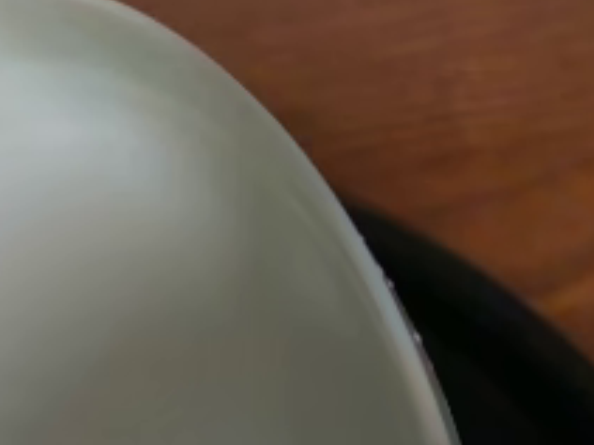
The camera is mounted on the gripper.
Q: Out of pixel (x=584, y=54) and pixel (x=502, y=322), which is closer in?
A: pixel (x=502, y=322)
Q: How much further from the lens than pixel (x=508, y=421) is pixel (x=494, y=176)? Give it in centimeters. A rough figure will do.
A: 5
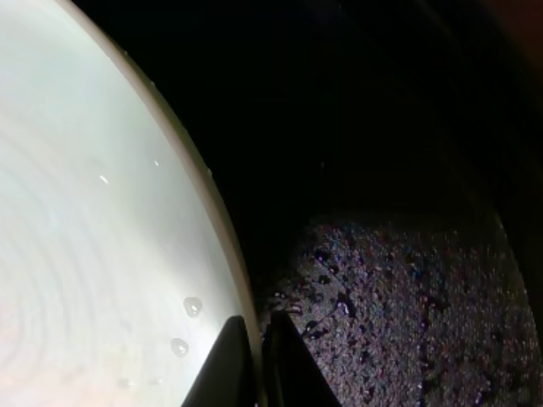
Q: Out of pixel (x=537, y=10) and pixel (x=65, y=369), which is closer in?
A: pixel (x=537, y=10)
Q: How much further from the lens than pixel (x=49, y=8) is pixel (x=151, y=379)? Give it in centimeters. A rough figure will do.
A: 2
